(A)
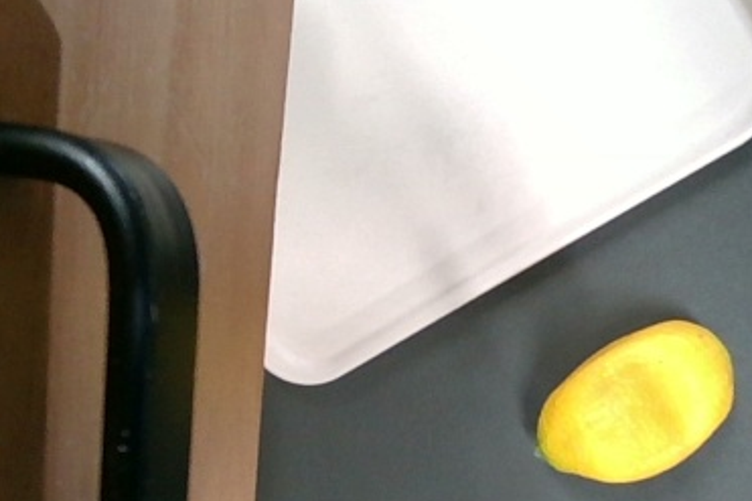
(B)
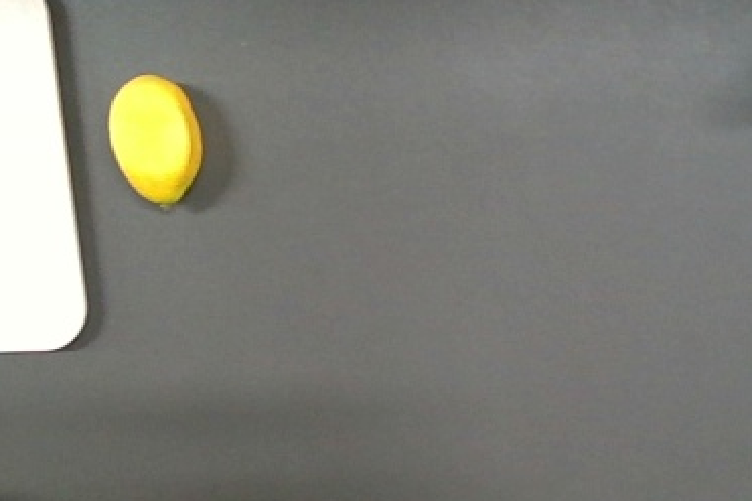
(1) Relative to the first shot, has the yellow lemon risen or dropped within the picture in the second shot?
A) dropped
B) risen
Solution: B) risen
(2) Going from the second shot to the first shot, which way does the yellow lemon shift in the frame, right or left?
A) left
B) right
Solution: B) right
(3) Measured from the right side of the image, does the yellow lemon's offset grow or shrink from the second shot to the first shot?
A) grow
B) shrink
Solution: B) shrink
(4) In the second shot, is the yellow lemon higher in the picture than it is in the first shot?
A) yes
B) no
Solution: A) yes
